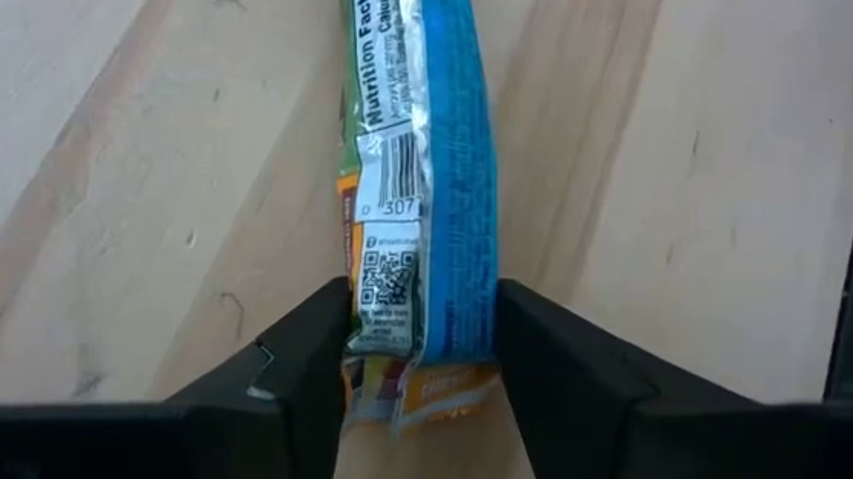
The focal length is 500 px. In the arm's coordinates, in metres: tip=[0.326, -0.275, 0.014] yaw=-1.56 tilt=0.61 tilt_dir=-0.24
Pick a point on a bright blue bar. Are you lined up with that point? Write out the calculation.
Bright blue bar: pixel (420, 162)
Where the gripper would land, going straight down: (423, 298)
Offset right in the image ≈ -0.006 m
Offset up in the image ≈ 0.023 m
Image right, in the arm's axes = (cos(yaw), sin(yaw)) = (cos(-1.56), sin(-1.56)) = (0.011, -1.000)
Image up, in the arm's axes = (-sin(yaw), cos(yaw)) = (1.000, 0.011)
Move = offset right * image right + offset up * image up = -0.006 * (0.011, -1.000) + 0.023 * (1.000, 0.011) = (0.023, 0.006) m
Goal = tip + move = (0.326, -0.275) + (0.023, 0.006) = (0.349, -0.269) m
Distance to move = sqrt(0.023^2 + 0.006^2) = 0.024 m
Lined up (within 0.02 m)? 0.024 >= 0.02, so no
